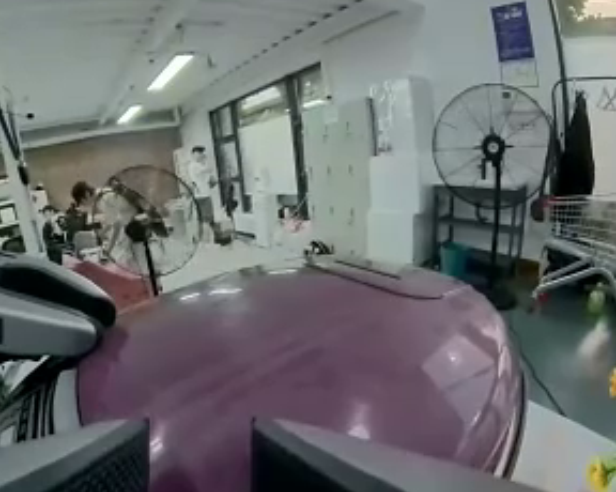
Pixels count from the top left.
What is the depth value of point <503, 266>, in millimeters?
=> Approx. 2548mm.
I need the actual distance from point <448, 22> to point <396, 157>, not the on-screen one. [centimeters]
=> Approx. 133.5cm.
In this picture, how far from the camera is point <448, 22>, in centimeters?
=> Approx. 269.9cm.
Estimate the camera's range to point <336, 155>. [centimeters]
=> Approx. 348.8cm.
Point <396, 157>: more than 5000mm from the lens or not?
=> No.
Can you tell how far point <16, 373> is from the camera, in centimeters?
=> Approx. 129.2cm.
